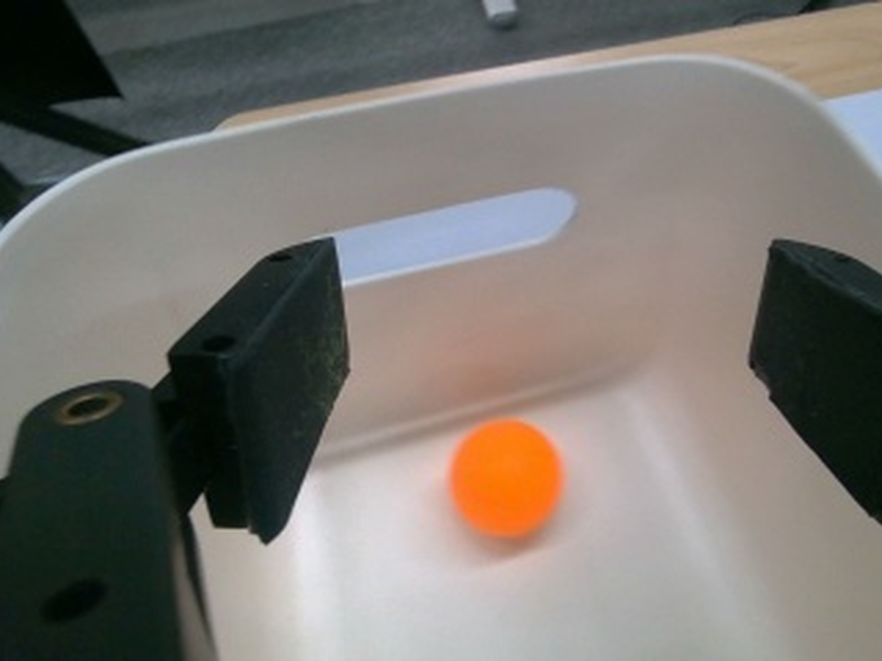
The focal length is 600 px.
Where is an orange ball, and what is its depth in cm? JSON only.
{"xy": [505, 477], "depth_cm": 21.3}
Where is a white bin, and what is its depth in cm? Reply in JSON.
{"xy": [709, 554], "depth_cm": 22.2}
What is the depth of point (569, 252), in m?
0.195
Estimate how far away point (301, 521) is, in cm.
23.1
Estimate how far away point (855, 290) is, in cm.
8.7
